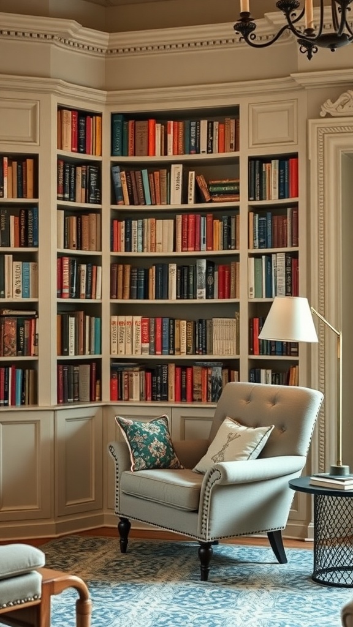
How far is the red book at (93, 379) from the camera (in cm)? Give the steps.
Endpoints: (93, 362), (92, 401)
True size ≈ 25.8 cm
Apparent size = sqrt((93 - 92)^2 + (401 - 362)^2) = 39 px
Focal length ≈ 840 px
Distance = focal length * true size / apparent size = 840 * 25.8 / 39 = 555.7 cm
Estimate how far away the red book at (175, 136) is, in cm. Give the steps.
Endpoints: (175, 121), (175, 155)
True size ≈ 22.7 cm
Apparent size = 155 - 121 = 34 px
Distance = focal length * true size / apparent size = 840 * 22.7 / 34 = 560.8 cm
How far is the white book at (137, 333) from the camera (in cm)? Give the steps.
Endpoints: (136, 316), (136, 355)
True size ≈ 26.0 cm
Apparent size = 355 - 316 = 39 px
Distance = focal length * true size / apparent size = 840 * 26.0 / 39 = 560.0 cm
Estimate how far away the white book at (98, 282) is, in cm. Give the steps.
Endpoints: (99, 266), (98, 299)
True size ≈ 22.3 cm
Apparent size = sqrt((99 - 98)^2 + (299 - 266)^2) = 33 px
Distance = focal length * true size / apparent size = 840 * 22.3 / 33 = 567.6 cm
